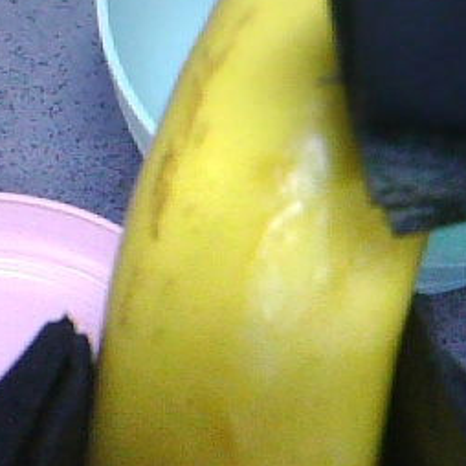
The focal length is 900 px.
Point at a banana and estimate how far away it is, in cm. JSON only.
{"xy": [263, 283], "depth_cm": 9.9}
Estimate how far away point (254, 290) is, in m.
0.10
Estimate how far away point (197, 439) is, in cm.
10.0
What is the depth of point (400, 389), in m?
0.11
